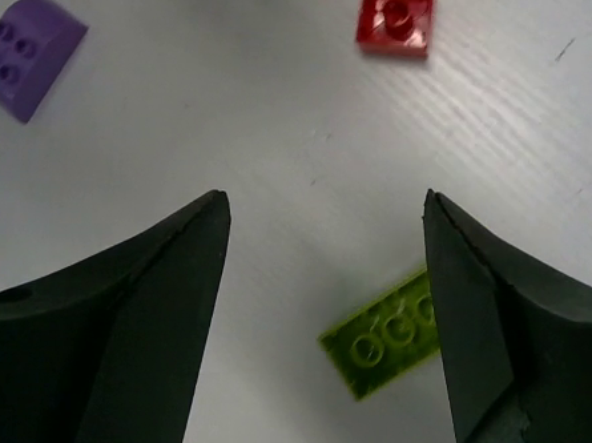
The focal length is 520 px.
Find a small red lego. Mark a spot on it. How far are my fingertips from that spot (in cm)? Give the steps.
Where the fingertips would meet: at (325, 204), depth ≈ 14.9 cm
Small red lego: at (395, 15), depth ≈ 22.9 cm
Forward = object depth - fingertip depth = 22.9 - 14.9 = 8.0 cm
Right of the fingertips ≈ 2.7 cm
Down from the fingertips ≈ -7.4 cm
Total distance = sqrt(forward^2 + right^2 + down^2) = sqrt(8.0^2 + 2.7^2 + (-7.4)^2) = 11.2 cm
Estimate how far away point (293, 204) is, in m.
0.251
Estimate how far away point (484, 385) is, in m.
0.089
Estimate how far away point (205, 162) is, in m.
0.260
